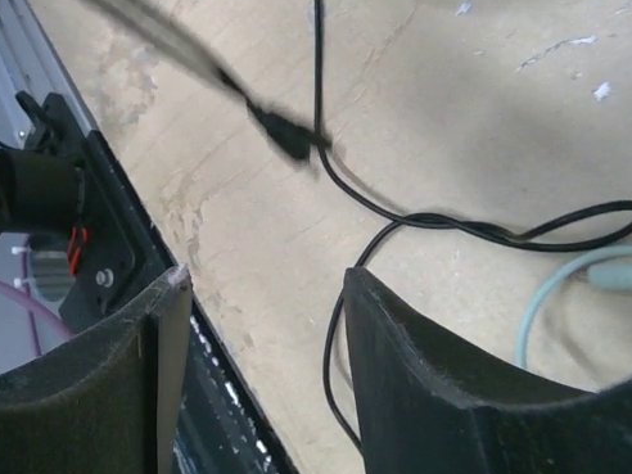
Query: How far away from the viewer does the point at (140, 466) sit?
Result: 9.1 cm
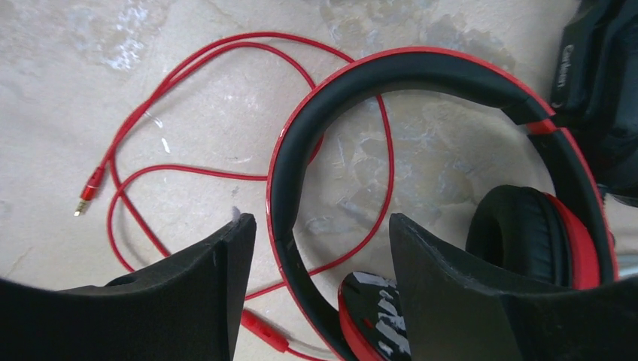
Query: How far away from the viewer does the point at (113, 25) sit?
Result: 19.7 cm
